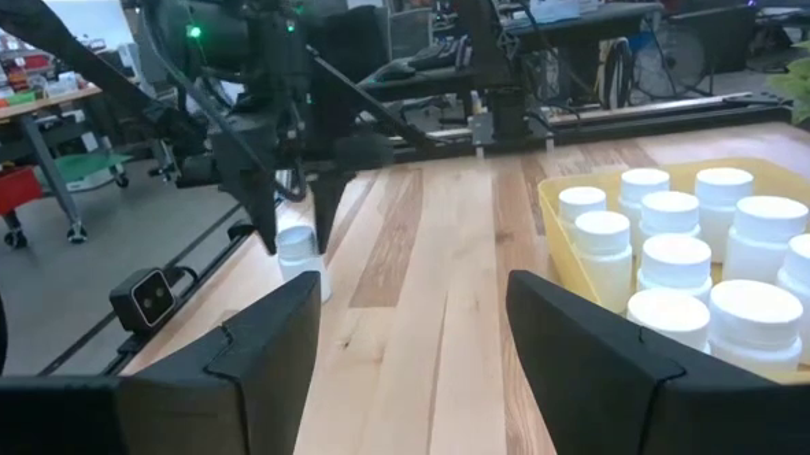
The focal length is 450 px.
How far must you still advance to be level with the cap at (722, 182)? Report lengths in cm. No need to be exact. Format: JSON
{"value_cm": 23}
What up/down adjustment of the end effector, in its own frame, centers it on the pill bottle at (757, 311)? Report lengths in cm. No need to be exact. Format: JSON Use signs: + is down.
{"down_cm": 7}
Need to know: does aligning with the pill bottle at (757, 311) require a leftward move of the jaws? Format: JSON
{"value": false}
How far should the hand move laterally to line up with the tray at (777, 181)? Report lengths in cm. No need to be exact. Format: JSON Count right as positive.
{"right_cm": 32}
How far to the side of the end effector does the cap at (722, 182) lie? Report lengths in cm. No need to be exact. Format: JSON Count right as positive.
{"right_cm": 26}
